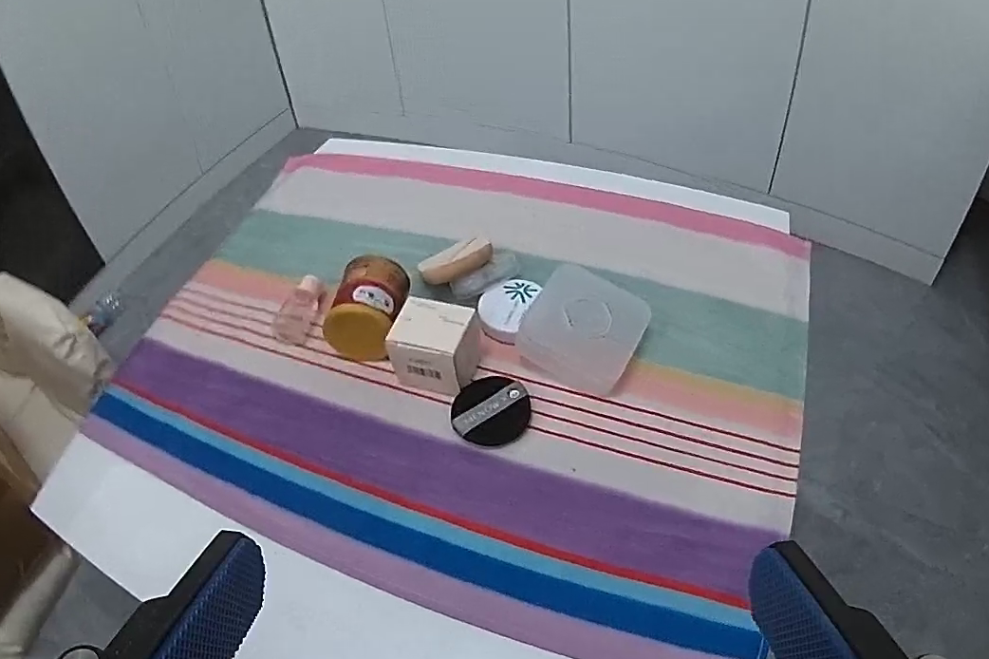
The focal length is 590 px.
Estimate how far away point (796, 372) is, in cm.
41.1
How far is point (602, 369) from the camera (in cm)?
39.4
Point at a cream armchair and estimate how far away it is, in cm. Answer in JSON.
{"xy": [17, 346], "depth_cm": 46.3}
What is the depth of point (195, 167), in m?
1.35
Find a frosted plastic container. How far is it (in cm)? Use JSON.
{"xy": [582, 329], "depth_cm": 40.5}
